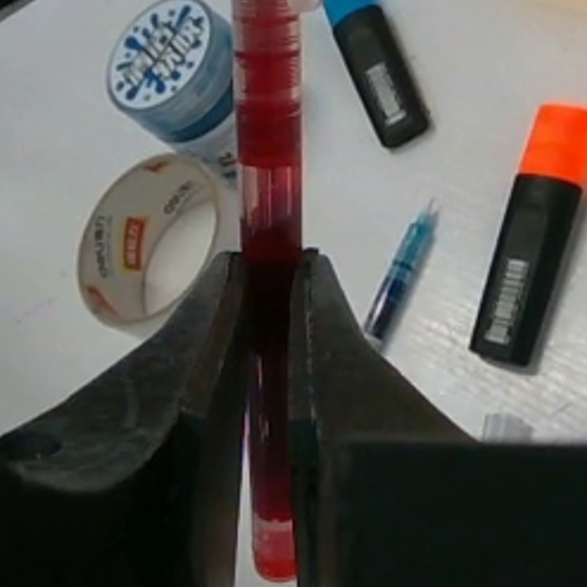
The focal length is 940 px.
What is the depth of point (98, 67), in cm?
56.5
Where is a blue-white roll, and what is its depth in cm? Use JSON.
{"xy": [174, 58], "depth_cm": 42.3}
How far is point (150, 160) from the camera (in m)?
0.442
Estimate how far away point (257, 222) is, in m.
0.139
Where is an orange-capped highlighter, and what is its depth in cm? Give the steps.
Position in the image: (521, 283)
Edges: (500, 361), (572, 107)
Size in the image = √((572 - 500)² + (361 - 107)²) = 264 px
True size ≈ 10.4 cm
Distance from the camera = focal length · true size / size in the image = 940 · 10.4 / 264 = 37.0 cm
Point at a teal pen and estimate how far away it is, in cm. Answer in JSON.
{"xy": [395, 286], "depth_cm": 38.9}
